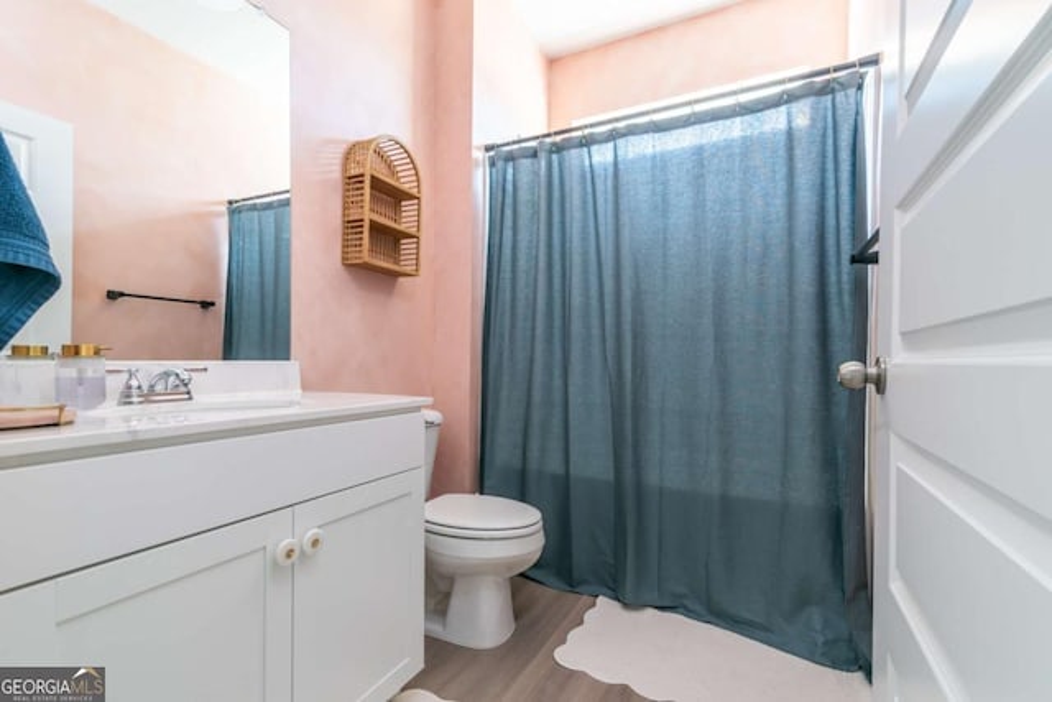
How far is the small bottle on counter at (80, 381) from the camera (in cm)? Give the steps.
Edges: (80, 343), (80, 411)
Real span ≈ 13.4 cm
Span in the image = 411 − 343 = 68 px
Focal length ≈ 480 px
Depth = focal length × real span ÷ span in the image = 480 × 13.4 ÷ 68 = 94.6 cm
